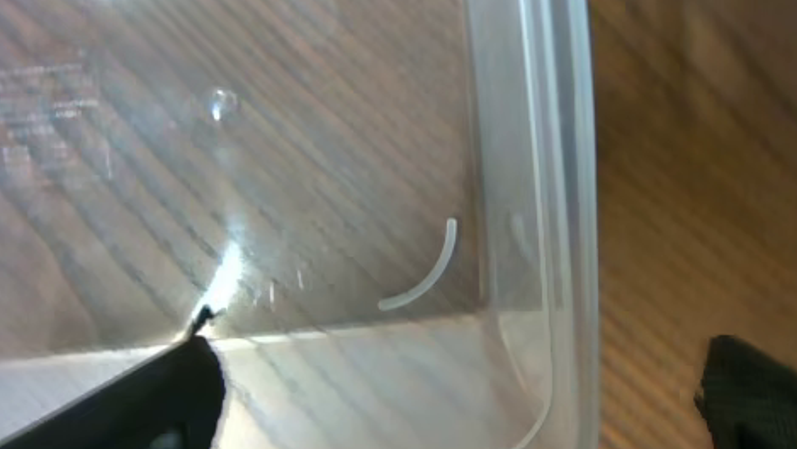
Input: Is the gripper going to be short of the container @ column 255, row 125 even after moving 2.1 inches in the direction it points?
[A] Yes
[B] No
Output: [A] Yes
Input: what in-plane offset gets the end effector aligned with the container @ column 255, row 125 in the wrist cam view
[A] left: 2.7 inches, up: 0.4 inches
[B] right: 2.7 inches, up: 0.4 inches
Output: [A] left: 2.7 inches, up: 0.4 inches
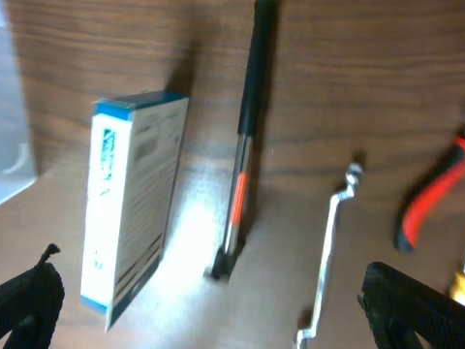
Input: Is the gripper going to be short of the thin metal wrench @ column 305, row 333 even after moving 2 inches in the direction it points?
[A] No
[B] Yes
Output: [B] Yes
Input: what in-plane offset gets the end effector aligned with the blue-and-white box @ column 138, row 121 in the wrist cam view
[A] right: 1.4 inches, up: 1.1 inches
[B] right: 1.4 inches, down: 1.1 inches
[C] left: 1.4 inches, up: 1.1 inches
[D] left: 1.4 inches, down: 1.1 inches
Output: [C] left: 1.4 inches, up: 1.1 inches
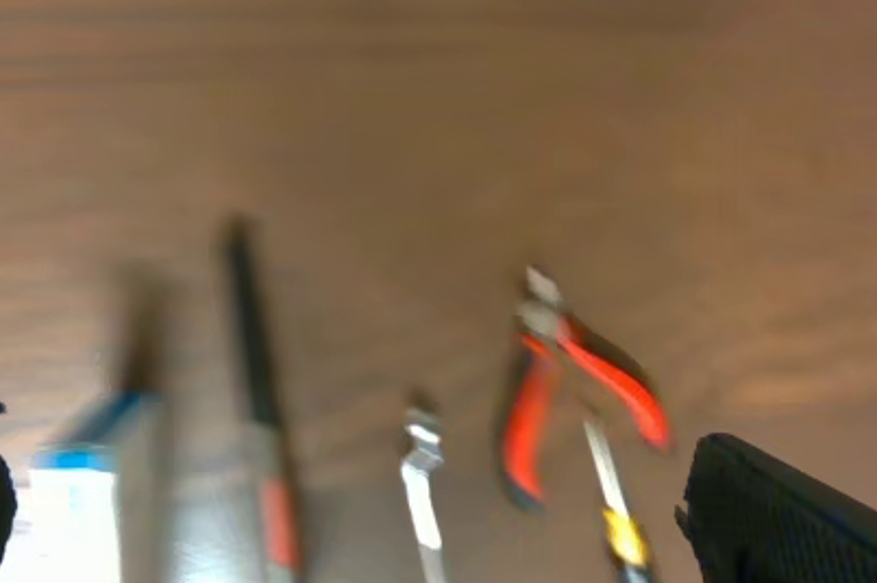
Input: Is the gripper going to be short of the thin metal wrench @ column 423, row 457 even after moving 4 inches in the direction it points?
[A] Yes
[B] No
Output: [A] Yes
